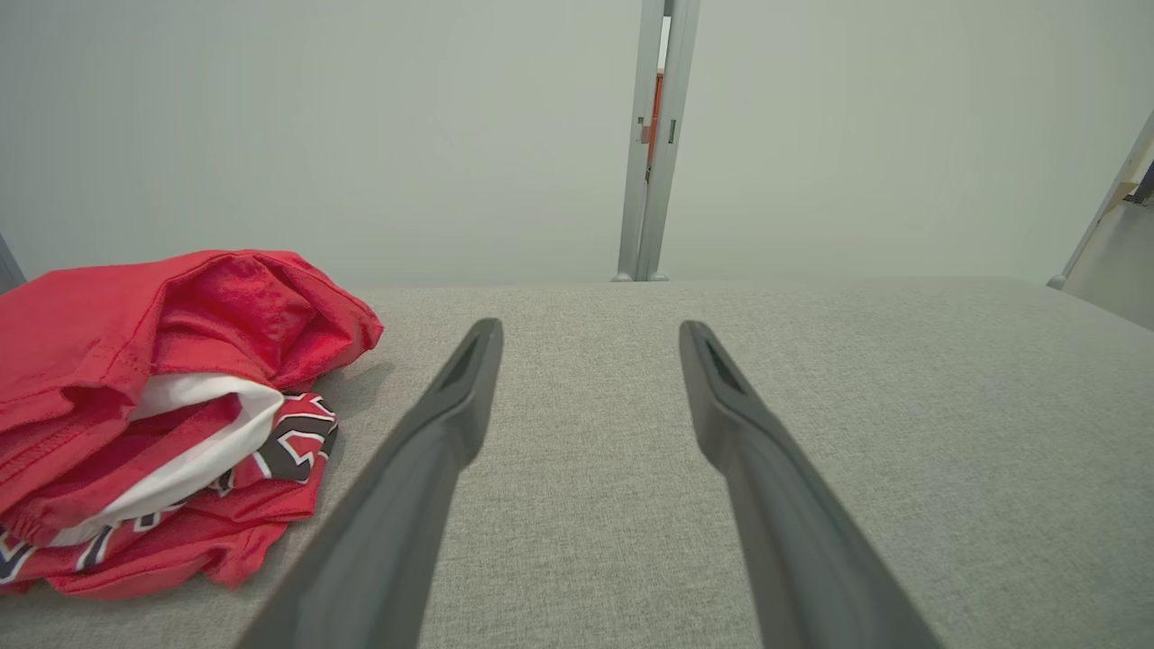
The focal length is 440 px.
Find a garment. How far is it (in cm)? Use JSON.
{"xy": [135, 396], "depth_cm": 15.4}
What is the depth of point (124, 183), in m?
0.606
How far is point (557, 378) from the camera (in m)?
0.313
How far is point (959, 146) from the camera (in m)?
0.749
